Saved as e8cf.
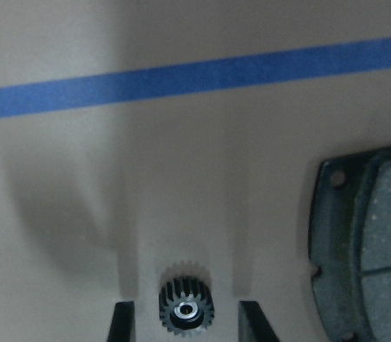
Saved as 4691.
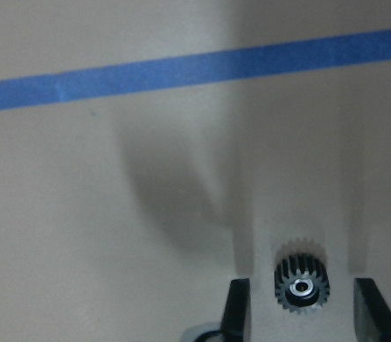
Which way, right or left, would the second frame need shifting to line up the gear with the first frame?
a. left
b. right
a. left
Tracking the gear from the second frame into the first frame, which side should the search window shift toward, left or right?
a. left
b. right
a. left
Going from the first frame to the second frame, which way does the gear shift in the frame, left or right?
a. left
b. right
b. right
